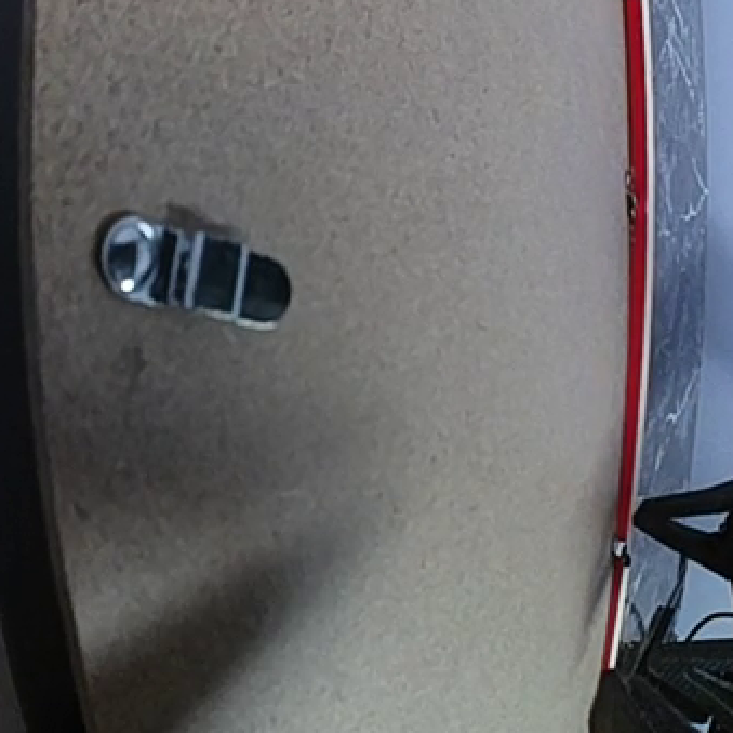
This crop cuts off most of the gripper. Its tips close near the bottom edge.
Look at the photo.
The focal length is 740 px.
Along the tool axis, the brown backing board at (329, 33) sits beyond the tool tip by 6.8 centimeters.
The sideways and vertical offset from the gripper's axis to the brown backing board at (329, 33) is 0.9 centimeters to the left and 8.4 centimeters up.
